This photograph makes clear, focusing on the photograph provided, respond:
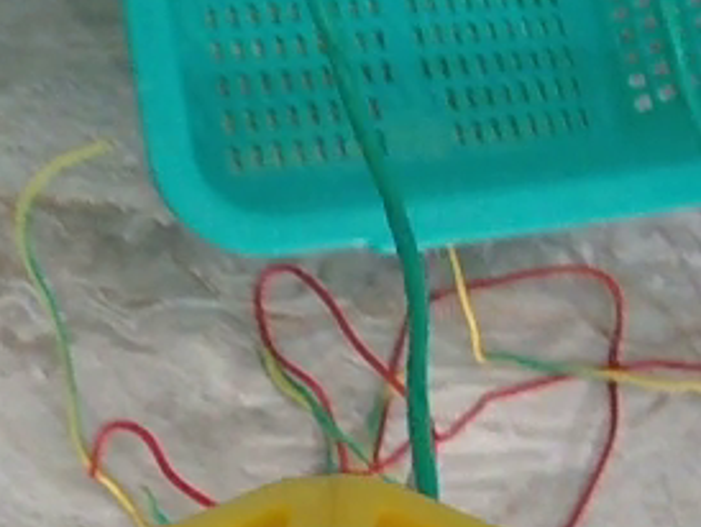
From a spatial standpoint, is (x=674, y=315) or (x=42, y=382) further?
(x=674, y=315)

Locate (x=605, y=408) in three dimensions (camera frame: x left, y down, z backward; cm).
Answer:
(-10.7, 6.0, -43.5)

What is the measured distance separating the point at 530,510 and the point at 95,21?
263 mm

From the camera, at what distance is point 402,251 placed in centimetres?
30.2

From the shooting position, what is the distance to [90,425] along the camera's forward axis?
0.369 metres

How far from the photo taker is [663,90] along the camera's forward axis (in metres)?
0.432

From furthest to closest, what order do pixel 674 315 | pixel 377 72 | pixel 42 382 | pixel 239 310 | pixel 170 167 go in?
pixel 674 315 > pixel 377 72 > pixel 239 310 > pixel 42 382 > pixel 170 167

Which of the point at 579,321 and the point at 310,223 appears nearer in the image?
the point at 310,223

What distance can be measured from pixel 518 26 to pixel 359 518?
39.4cm

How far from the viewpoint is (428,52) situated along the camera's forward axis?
1.418ft

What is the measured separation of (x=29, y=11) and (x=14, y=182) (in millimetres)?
70

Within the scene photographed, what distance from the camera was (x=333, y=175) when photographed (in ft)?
1.348

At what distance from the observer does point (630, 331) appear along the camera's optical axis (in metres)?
0.445

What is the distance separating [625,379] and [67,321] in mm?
234

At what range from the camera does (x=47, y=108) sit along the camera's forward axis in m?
0.382

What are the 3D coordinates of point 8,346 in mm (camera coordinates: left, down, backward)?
(124, 30, -364)

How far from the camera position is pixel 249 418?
0.387m
